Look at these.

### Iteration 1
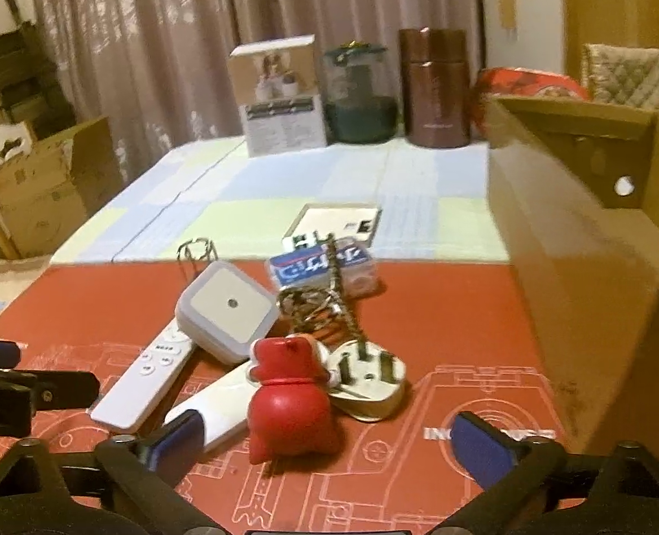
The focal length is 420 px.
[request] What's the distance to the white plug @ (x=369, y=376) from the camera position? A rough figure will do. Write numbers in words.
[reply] Twenty-five centimetres
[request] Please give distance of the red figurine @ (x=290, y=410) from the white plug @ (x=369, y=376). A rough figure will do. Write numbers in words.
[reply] Six centimetres
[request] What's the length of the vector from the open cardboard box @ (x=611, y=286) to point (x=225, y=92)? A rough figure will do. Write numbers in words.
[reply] One hundred sixty-five centimetres
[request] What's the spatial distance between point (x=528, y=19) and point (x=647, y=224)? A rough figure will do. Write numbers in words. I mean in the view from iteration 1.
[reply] Sixty-four centimetres
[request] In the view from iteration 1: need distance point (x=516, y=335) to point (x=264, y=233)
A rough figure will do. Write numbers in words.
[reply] Twenty-eight centimetres

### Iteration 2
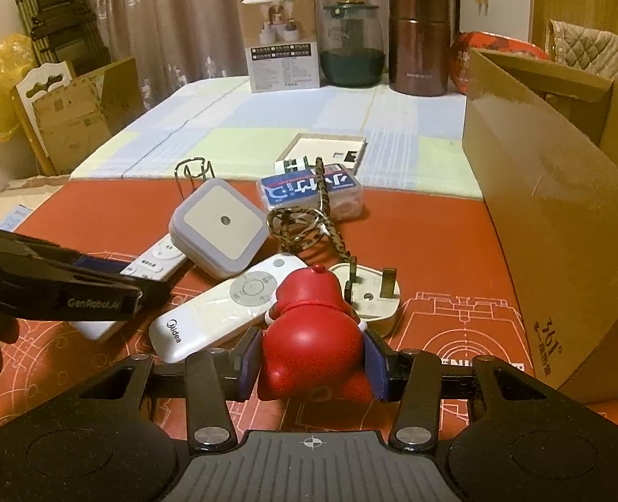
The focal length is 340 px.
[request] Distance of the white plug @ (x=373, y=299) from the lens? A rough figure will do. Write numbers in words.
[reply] Twenty centimetres
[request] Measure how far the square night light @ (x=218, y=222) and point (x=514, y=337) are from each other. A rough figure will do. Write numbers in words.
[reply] Twenty-two centimetres
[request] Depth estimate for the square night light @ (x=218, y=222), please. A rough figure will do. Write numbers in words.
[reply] Twenty-four centimetres
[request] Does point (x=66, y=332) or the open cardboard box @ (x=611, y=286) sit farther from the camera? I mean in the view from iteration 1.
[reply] Point (x=66, y=332)

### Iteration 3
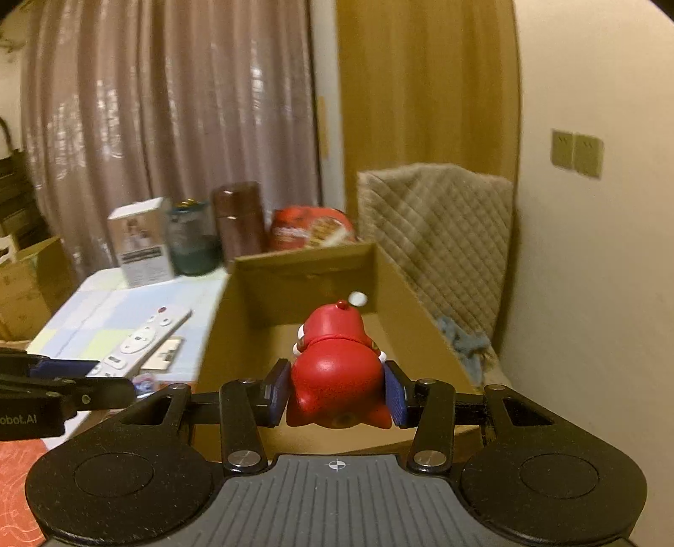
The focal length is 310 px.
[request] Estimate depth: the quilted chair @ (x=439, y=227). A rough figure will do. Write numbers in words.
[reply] Seventy-five centimetres
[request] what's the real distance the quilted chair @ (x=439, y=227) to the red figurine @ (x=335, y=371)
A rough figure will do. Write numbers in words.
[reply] Sixty-nine centimetres
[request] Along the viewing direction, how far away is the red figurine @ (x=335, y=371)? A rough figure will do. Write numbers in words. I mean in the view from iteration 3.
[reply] Twelve centimetres

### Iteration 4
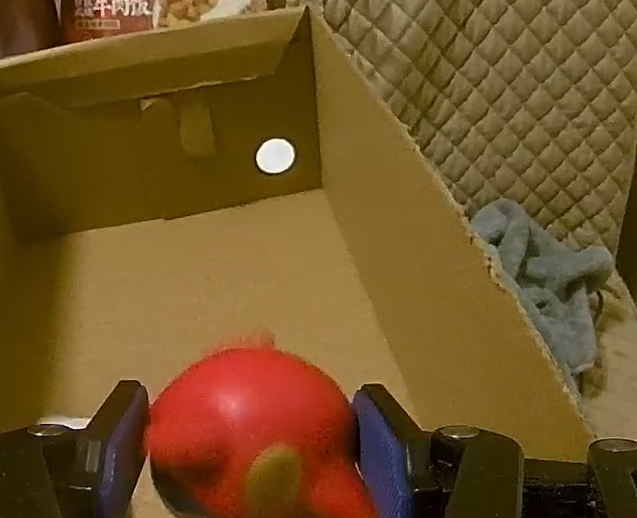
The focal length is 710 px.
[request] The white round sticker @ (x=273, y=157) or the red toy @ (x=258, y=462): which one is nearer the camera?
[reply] The red toy
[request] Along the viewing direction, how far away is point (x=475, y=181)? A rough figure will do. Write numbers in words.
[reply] Seventy-eight centimetres
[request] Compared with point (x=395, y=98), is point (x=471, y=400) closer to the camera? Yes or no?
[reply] Yes
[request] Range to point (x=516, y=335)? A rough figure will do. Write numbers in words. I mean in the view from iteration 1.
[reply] Twenty-eight centimetres
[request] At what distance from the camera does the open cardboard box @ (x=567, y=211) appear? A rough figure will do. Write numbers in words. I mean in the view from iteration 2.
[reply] Fourteen centimetres

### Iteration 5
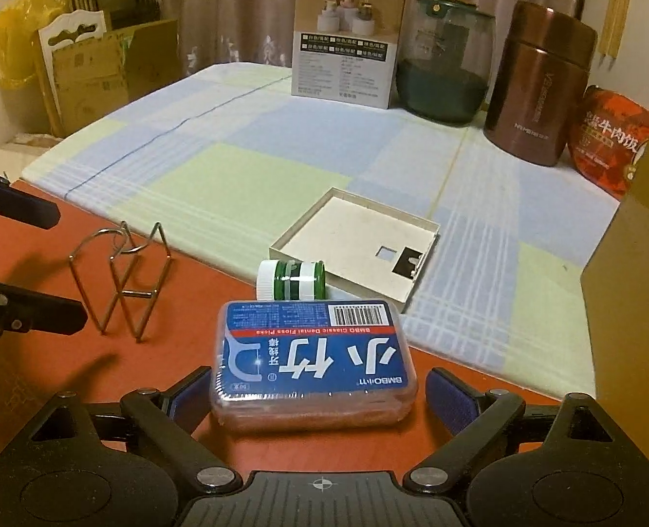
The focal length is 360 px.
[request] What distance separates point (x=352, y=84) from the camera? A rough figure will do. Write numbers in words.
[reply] Forty-two centimetres
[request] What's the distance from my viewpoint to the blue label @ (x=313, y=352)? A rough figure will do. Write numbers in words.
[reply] Fourteen centimetres
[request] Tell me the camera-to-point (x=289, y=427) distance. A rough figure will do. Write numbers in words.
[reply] Fourteen centimetres

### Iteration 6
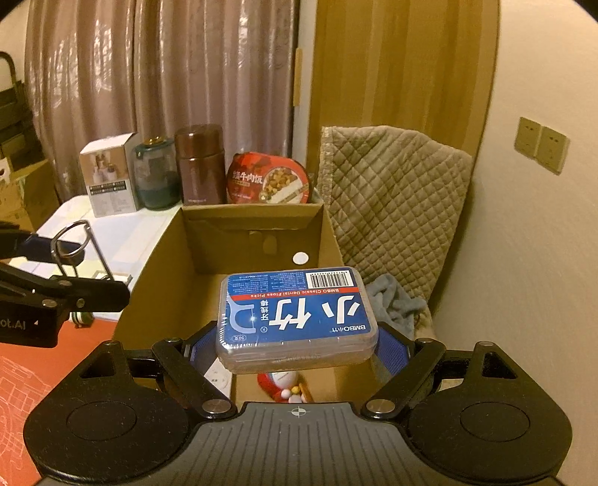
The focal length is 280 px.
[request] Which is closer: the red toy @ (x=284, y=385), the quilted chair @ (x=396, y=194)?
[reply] The red toy
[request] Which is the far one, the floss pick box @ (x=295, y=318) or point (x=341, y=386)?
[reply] Point (x=341, y=386)
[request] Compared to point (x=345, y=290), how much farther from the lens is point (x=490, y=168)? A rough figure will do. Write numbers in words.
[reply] Forty-seven centimetres
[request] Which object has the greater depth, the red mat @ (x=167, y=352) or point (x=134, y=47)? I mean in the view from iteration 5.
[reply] Point (x=134, y=47)
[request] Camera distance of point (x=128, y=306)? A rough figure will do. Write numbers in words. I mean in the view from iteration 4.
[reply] Forty centimetres
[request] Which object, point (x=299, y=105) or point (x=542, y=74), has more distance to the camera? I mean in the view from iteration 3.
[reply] Point (x=299, y=105)
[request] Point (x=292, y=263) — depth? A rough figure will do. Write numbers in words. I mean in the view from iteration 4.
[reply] Forty-two centimetres
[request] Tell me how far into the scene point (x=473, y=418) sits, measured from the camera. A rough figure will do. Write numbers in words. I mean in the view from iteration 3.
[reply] Eight centimetres
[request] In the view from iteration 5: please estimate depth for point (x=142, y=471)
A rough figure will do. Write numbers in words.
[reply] Five centimetres
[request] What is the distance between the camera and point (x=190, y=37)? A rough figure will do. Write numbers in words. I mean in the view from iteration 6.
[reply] One hundred two centimetres
